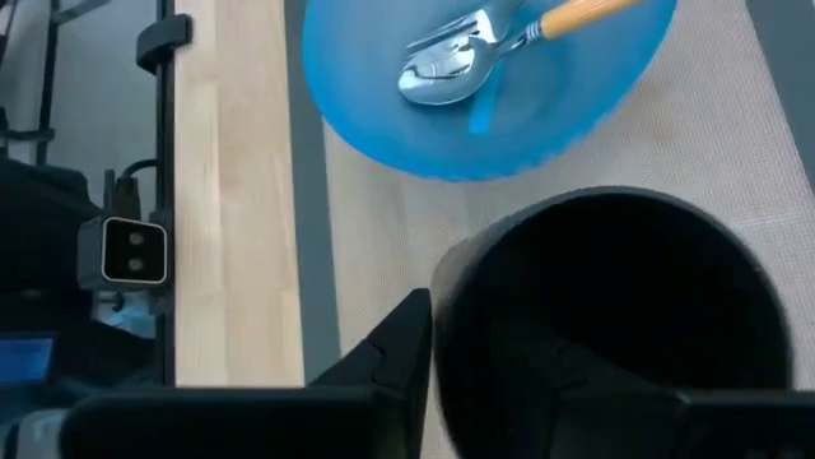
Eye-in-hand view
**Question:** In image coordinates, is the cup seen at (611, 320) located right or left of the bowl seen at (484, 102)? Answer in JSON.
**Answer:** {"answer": "right"}

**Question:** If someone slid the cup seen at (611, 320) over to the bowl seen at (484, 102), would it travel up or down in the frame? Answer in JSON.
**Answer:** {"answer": "up"}

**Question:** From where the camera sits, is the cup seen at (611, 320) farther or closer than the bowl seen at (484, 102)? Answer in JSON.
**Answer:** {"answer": "closer"}

